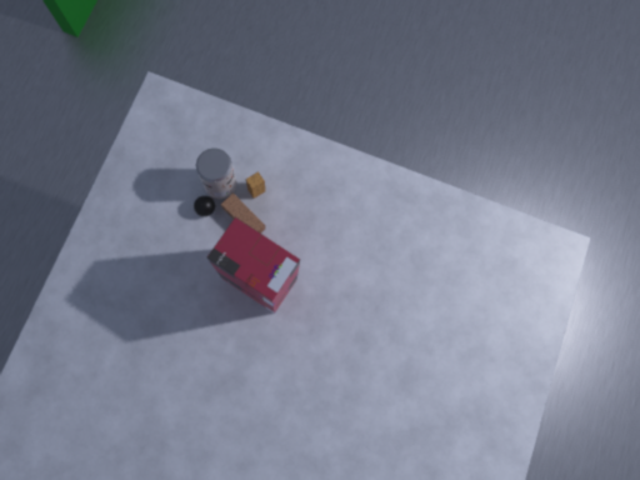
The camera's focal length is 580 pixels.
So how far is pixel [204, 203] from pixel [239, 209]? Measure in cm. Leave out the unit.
6.9
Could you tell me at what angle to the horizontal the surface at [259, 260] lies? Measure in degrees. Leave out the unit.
0
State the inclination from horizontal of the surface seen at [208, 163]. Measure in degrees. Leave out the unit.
0
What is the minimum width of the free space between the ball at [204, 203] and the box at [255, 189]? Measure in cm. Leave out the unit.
7.2
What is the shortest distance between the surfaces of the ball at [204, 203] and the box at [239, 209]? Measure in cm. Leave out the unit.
1.2
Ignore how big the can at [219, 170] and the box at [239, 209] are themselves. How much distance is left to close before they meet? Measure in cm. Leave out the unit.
0.8
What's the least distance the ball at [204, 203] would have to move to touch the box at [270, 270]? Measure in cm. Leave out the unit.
8.9
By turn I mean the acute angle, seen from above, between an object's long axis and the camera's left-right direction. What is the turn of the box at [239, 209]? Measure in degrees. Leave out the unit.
45
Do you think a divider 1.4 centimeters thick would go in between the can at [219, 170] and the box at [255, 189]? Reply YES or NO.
YES
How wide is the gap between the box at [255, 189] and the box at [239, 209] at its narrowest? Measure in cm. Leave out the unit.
2.6
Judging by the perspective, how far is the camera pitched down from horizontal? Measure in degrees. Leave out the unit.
77
